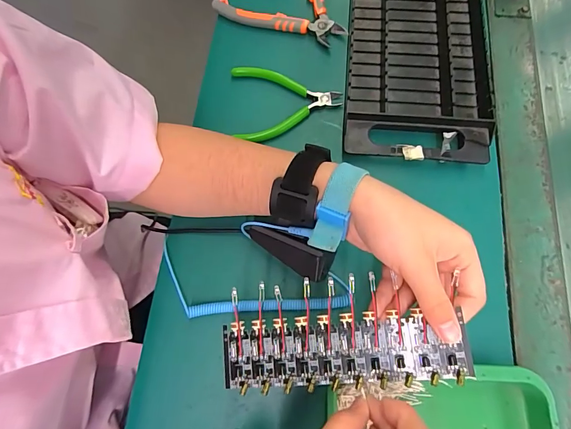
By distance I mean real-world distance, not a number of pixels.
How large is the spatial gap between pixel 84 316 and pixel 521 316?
33.3 centimetres

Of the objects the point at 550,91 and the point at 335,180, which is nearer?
the point at 335,180

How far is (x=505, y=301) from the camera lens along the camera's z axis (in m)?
0.318

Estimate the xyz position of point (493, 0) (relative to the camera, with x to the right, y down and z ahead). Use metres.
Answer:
(0.237, -0.244, 0.381)

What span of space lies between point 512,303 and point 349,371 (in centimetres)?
16.7

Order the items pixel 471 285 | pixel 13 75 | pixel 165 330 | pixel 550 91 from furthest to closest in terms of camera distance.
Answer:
pixel 550 91
pixel 165 330
pixel 471 285
pixel 13 75

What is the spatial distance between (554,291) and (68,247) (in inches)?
15.03

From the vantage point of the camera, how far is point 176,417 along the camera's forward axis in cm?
31.3

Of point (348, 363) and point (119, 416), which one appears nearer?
point (348, 363)

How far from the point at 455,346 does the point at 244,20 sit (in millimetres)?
377

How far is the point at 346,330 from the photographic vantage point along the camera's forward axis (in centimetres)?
25.6

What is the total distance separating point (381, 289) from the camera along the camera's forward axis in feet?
0.870

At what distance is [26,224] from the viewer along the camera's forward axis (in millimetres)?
212

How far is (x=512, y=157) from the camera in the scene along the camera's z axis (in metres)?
0.340

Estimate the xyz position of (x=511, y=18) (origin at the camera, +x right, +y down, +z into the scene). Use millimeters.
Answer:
(252, -219, 375)

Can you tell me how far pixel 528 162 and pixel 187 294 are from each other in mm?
341

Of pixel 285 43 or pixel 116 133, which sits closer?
pixel 116 133

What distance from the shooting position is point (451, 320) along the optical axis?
231 mm

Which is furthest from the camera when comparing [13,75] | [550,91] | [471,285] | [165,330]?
[550,91]

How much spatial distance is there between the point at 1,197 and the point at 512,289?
0.377 m

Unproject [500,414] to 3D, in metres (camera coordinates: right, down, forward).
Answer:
(0.166, 0.151, 0.294)

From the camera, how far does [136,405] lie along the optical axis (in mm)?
319

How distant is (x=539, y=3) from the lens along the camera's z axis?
1.275 feet
